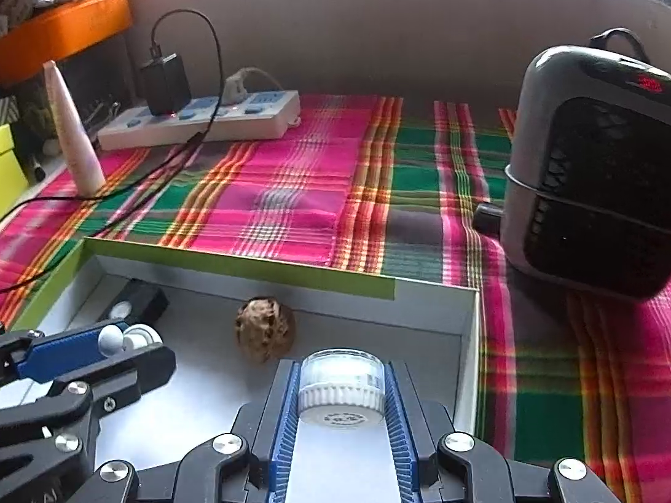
Determine whether the brown wrinkled walnut is narrower than 0.05 m.
Answer: yep
Say the depth of the white power strip. Roughly is fine.
Answer: 0.33 m
